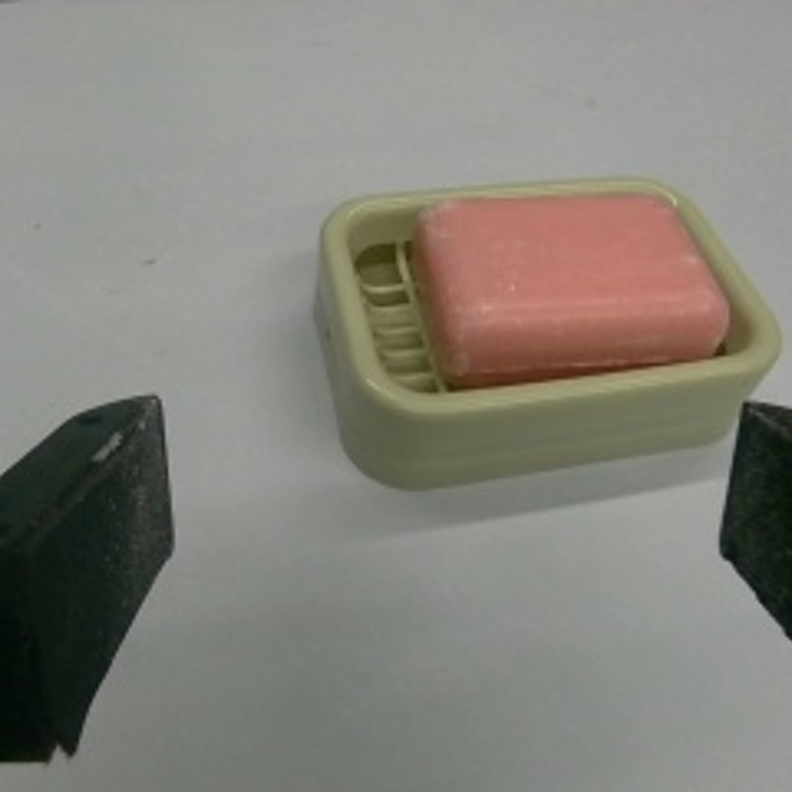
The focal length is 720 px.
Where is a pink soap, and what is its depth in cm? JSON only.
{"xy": [569, 285], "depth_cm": 18.5}
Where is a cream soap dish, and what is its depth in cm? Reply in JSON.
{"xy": [536, 420], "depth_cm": 18.3}
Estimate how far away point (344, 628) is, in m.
0.17
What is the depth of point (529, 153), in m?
0.29
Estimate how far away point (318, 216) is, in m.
0.26
